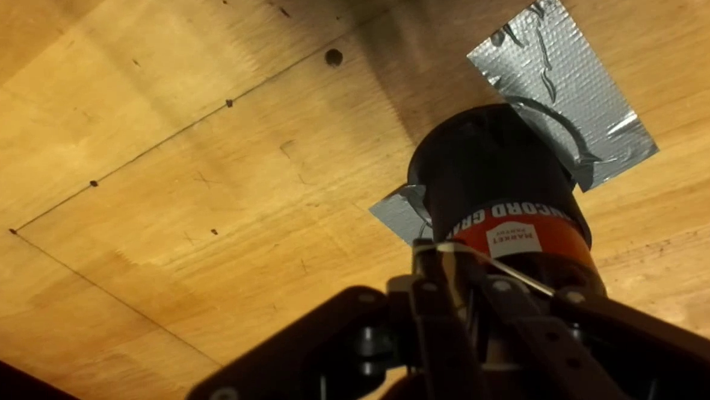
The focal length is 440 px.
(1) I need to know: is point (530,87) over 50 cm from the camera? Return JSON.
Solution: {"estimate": false}
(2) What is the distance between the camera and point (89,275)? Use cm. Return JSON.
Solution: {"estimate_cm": 37.9}
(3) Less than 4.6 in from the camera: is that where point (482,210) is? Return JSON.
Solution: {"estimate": false}
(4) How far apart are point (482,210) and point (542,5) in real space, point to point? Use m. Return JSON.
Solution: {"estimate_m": 0.104}
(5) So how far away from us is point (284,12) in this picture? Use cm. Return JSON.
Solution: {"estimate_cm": 22.5}
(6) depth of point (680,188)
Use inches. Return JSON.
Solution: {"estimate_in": 11.0}
